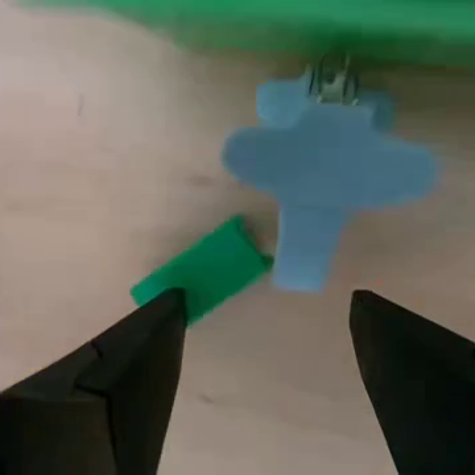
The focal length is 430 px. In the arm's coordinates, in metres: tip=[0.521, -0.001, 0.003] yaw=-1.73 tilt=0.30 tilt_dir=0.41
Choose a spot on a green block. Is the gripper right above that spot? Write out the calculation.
Green block: pixel (222, 264)
Where the gripper would land: (278, 297)
Error right in the picture ~ -0.015 m
Error up in the picture ~ 0.011 m
Picture right, in the arm's axes = (cos(yaw), sin(yaw)) = (cos(-1.73), sin(-1.73)) = (-0.159, -0.987)
Picture up, in the arm's axes = (-sin(yaw), cos(yaw)) = (0.987, -0.159)
Move = error right * picture right + error up * picture up = -0.015 * (-0.159, -0.987) + 0.011 * (0.987, -0.159) = (0.013, 0.013) m
New position = tip + move = (0.521, -0.001) + (0.013, 0.013) = (0.534, 0.012) m
Length of the move = sqrt(0.013**2 + 0.013**2) = 0.018 m
Lined up (within 0.02 m)? 0.018 < 0.02, so yes
